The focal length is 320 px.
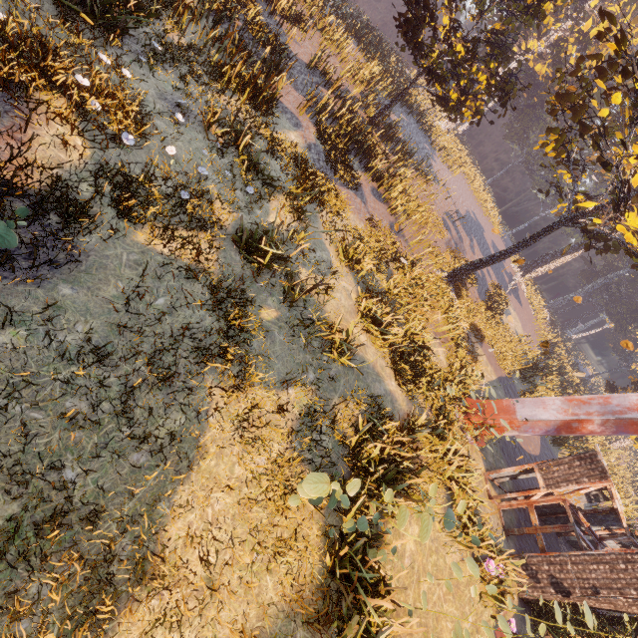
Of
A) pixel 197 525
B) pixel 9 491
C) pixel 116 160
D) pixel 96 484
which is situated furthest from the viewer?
pixel 116 160

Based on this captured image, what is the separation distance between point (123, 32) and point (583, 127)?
1796 centimetres

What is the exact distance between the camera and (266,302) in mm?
8320

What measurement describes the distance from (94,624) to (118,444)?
86.4 inches

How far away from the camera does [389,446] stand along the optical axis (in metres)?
7.66

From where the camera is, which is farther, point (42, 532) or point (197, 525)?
point (197, 525)

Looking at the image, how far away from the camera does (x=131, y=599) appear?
170 inches

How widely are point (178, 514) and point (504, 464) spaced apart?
15.8 metres

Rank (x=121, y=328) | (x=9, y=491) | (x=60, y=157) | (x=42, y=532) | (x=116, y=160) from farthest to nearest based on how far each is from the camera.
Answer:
1. (x=116, y=160)
2. (x=60, y=157)
3. (x=121, y=328)
4. (x=42, y=532)
5. (x=9, y=491)

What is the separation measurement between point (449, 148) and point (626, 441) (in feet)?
135

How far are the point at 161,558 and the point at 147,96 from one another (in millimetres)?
10454

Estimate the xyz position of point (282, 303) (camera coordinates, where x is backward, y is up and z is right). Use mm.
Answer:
(-8414, 408, -960)

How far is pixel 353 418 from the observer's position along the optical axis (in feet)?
28.2

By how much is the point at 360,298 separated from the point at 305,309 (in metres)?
2.76

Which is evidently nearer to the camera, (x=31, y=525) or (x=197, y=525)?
(x=31, y=525)

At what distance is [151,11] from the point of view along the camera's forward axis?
10289mm

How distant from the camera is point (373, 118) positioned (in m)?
20.8

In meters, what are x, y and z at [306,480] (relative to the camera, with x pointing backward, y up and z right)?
(-4.73, -2.40, -0.18)

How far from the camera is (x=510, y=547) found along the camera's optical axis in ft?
39.4

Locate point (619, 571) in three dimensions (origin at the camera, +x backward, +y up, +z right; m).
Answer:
(-9.11, -7.22, 8.58)

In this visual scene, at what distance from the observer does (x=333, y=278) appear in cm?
1094

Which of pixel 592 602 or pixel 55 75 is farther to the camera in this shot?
pixel 592 602

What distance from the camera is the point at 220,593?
497 centimetres
